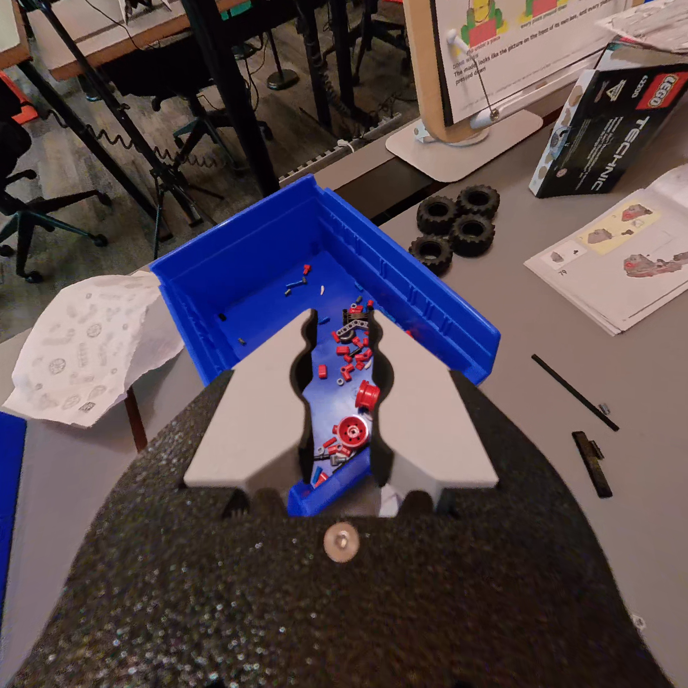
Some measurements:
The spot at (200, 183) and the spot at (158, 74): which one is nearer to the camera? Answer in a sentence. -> The spot at (158, 74) is closer to the camera.
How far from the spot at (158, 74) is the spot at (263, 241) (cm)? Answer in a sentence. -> My estimate is 140.6 cm.
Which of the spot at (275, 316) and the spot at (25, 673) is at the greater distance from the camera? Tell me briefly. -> The spot at (275, 316), I'd say.
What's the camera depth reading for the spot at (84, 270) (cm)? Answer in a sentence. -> Its depth is about 156.7 cm.
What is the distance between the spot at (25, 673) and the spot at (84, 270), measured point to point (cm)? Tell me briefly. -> Roughly 209.6 cm.
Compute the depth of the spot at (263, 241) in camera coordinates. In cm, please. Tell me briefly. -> Looks like 36.0 cm.
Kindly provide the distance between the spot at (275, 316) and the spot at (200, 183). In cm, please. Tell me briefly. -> Just about 184.4 cm.
